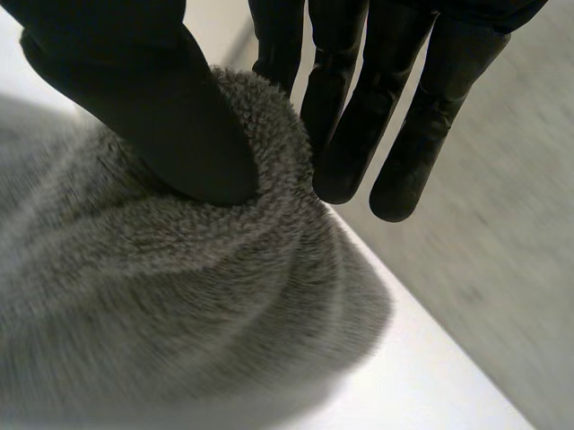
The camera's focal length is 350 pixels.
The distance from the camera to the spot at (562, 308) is 484 millimetres.
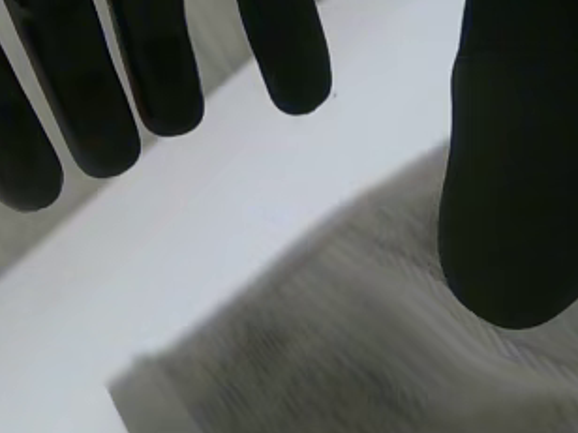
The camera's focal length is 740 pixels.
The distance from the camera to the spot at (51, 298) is 498 millimetres.
